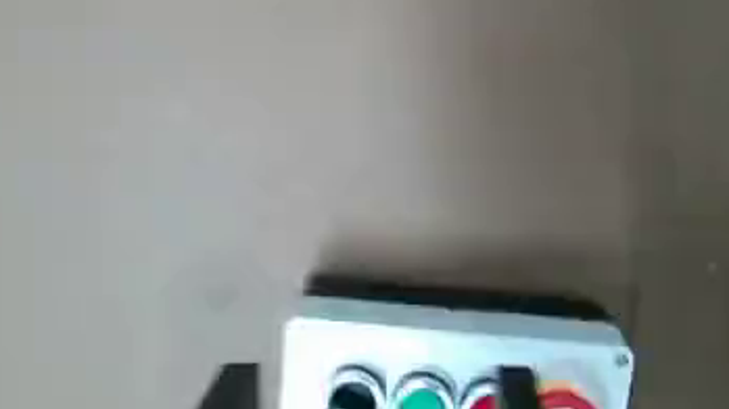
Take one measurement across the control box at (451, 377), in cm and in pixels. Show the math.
Actual span ≈ 16.9 cm
Opposite edges: (283, 362), (627, 393)
Span in the image = sqrt((627 - 283)^2 + (393 - 362)^2) = 345 px
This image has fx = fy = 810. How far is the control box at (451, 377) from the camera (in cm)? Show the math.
Depth = focal length * actual span / span in the image = 810 * 16.9 / 345 = 39.7 cm
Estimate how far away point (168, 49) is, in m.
0.43
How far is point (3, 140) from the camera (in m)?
0.44
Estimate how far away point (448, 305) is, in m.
0.45
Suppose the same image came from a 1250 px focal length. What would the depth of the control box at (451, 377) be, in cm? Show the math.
Depth = focal length * actual span / span in the image = 1250 * 16.9 / 345 = 61.2 cm
